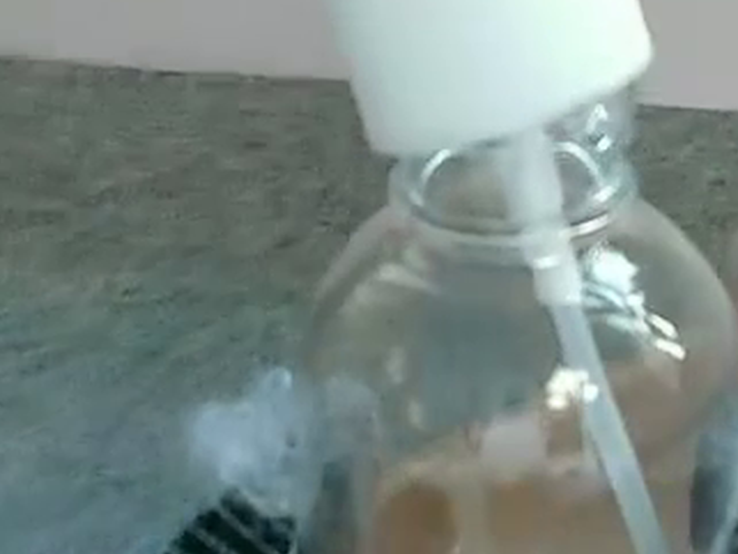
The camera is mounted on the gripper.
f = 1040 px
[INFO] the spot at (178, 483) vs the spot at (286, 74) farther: the spot at (286, 74)
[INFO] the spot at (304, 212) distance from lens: 0.334 m
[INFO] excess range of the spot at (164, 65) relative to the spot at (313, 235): 0.091 m
